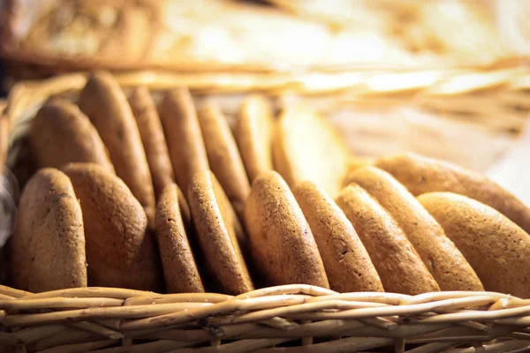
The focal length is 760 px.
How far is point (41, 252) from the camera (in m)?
0.366
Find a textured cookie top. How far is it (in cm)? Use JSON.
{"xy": [419, 230], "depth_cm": 37.1}
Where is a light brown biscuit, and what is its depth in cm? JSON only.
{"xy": [119, 136], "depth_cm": 42.7}
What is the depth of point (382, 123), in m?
0.560
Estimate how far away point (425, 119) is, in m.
0.556
